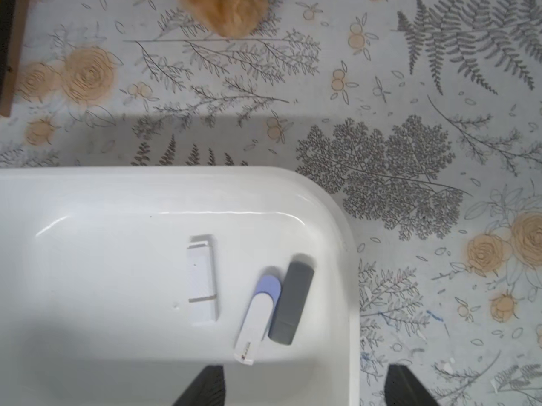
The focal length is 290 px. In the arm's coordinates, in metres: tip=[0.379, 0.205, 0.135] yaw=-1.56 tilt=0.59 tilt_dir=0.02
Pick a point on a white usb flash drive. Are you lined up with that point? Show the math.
White usb flash drive: pixel (199, 252)
Going straight down, the gripper lands at: (307, 312)
Offset right in the image ≈ -0.079 m
Offset up in the image ≈ 0.040 m
Image right, in the arm's axes = (cos(yaw), sin(yaw)) = (cos(-1.56), sin(-1.56)) = (0.011, -1.000)
Image up, in the arm's axes = (-sin(yaw), cos(yaw)) = (1.000, 0.011)
Move = offset right × image right + offset up × image up = -0.079 × (0.011, -1.000) + 0.040 × (1.000, 0.011) = (0.039, 0.079) m
New position = tip + move = (0.379, 0.205) + (0.039, 0.079) = (0.418, 0.284) m
Length of the move = √(0.039² + 0.079²) = 0.088 m
Lined up (within 0.02 m)? 0.088 ≥ 0.02, so no
